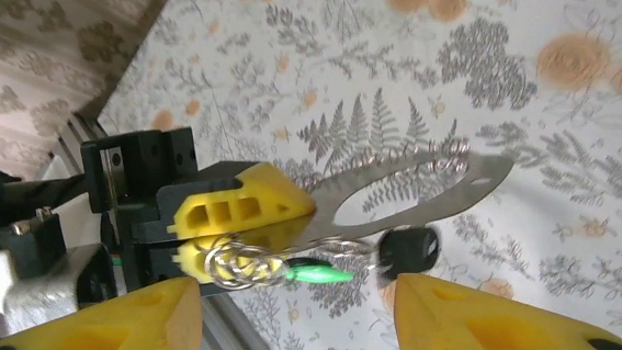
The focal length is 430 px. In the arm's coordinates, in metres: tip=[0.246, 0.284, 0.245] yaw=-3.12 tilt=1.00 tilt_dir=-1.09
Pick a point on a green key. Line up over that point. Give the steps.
Green key: pixel (317, 273)
Where the gripper would land: (503, 306)
Gap right in the picture: about -0.046 m
Gap up in the picture: about 0.014 m
Picture right, in the arm's axes = (cos(yaw), sin(yaw)) = (cos(-3.12), sin(-3.12)) = (-1.000, -0.022)
Picture up, in the arm's axes = (-sin(yaw), cos(yaw)) = (0.022, -1.000)
Move = gap right * picture right + gap up * picture up = -0.046 * (-1.000, -0.022) + 0.014 * (0.022, -1.000) = (0.046, -0.013) m
Goal = tip + move = (0.246, 0.284) + (0.046, -0.013) = (0.292, 0.271) m
Length of the move = sqrt(0.046^2 + (-0.013)^2) = 0.048 m
Already lined up (within 0.02 m)? 0.048 >= 0.02, so no
